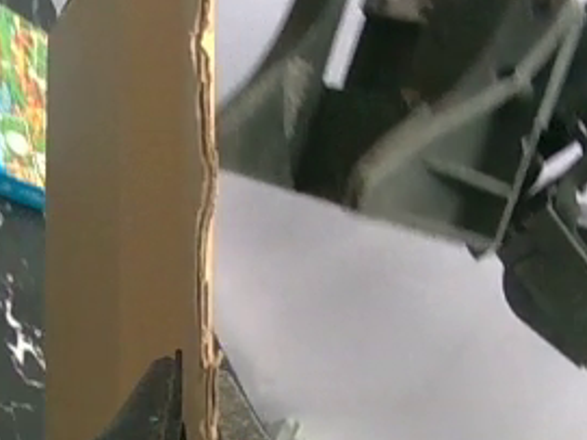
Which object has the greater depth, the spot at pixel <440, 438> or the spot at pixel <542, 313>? The spot at pixel <440, 438>
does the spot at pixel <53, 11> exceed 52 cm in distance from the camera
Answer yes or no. Yes
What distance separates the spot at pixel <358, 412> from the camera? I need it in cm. Roughly 80.9 cm
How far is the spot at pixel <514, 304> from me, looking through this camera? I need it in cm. Roughly 43.2 cm
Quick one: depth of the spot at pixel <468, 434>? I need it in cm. Roughly 79.0 cm
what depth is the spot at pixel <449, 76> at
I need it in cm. Roughly 35.1 cm
